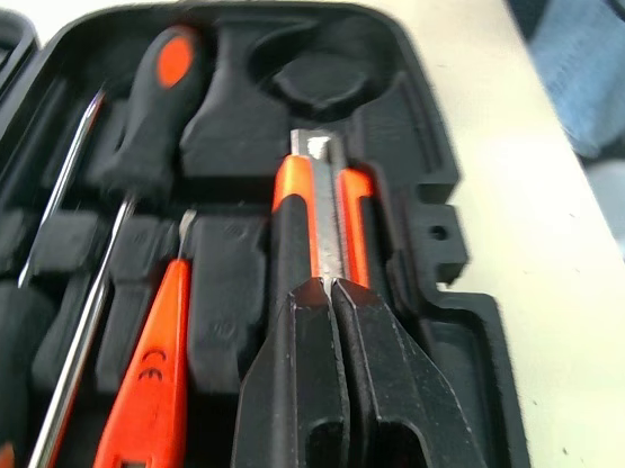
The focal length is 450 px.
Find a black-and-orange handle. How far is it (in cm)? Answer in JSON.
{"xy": [145, 432], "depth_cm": 9.5}
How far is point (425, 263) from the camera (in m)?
0.112
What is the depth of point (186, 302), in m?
0.115
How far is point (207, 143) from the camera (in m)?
0.144
